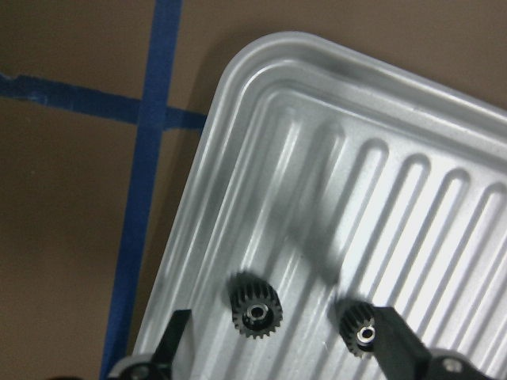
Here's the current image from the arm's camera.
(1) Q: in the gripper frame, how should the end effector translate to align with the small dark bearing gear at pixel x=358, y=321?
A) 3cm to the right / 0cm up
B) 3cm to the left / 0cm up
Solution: A) 3cm to the right / 0cm up
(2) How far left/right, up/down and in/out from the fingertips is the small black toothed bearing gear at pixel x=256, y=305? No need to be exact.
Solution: 1cm to the left / 1cm up / 0cm back.
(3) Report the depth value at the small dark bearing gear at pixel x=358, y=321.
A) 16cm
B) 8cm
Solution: A) 16cm
